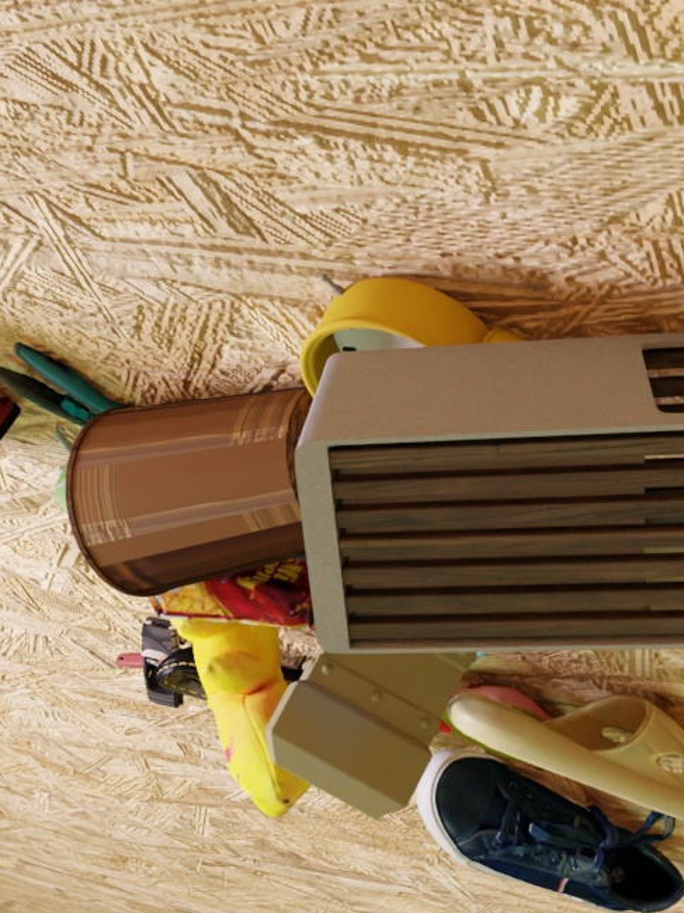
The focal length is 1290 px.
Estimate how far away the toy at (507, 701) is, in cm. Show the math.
Edge pixels: (439, 730), (550, 715)
True size ≈ 9.6 cm
Size in pixels = √((550 − 439)² + (730 − 715)²) = 112 px
Distance = focal length × true size ÷ size in pixels = 1290 × 9.6 ÷ 112 = 110.6 cm
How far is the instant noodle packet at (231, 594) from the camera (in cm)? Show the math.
Edge pixels: (154, 609), (307, 575)
True size ≈ 11.5 cm
Size in pixels = √((307 − 154)² + (609 − 575)²) = 157 px
Distance = focal length × true size ÷ size in pixels = 1290 × 11.5 ÷ 157 = 94.5 cm
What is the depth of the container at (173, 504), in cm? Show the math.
Edge pixels: (65, 497), (297, 497)
True size ≈ 15.1 cm
Size in pixels = 297 − 65 = 232 px
Distance = focal length × true size ÷ size in pixels = 1290 × 15.1 ÷ 232 = 84.0 cm
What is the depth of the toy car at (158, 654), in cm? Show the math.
Edge pixels: (156, 617), (163, 705)
True size ≈ 8.6 cm
Size in pixels = √((163 − 156)² + (705 − 617)²) = 88 px
Distance = focal length × true size ÷ size in pixels = 1290 × 8.6 ÷ 88 = 126.1 cm
